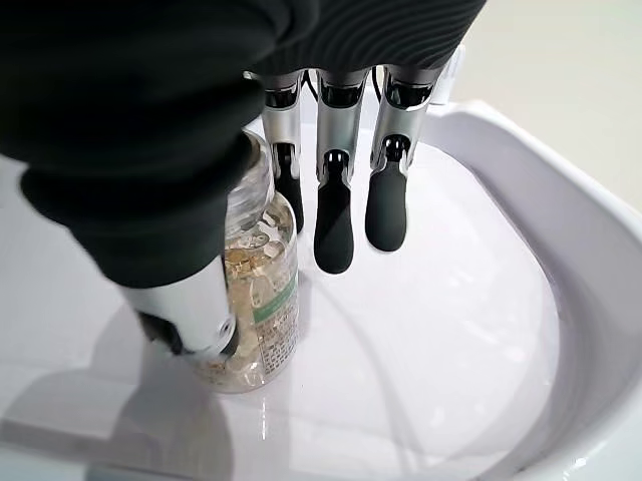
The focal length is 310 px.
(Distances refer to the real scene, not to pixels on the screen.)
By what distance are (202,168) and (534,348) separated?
0.551 ft

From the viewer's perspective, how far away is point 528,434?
114 mm

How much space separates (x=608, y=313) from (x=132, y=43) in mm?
190

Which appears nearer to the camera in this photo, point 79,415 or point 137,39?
point 137,39

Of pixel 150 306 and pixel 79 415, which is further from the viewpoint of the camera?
pixel 79 415

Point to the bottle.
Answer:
(266, 302)

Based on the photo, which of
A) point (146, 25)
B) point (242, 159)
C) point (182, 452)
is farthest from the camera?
point (182, 452)

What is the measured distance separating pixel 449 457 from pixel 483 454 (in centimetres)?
1.2

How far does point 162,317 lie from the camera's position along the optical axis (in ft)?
0.22

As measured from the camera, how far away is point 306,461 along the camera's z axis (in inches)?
4.20

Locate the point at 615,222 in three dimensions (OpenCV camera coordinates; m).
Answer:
(0.156, -0.012, 0.160)

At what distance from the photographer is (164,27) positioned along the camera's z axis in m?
0.03

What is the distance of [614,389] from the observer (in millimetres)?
113

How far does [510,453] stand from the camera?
0.11 m

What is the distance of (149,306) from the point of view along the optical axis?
0.06m

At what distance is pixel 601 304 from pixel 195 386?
0.19 m

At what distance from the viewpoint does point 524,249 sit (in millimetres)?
209

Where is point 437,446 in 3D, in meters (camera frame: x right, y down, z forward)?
(0.044, 0.073, 0.112)
